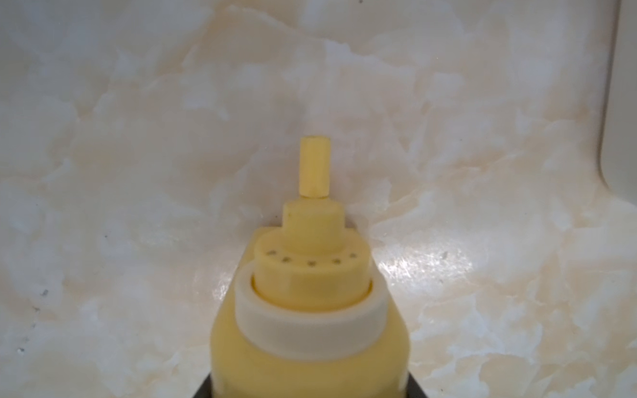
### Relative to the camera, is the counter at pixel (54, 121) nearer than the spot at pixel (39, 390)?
yes

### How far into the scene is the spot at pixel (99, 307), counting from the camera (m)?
0.143 m

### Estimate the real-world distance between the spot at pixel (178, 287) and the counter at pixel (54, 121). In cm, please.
7.9 cm

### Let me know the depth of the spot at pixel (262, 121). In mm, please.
126 mm

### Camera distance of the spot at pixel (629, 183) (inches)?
4.7 in

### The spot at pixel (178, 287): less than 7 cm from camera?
no

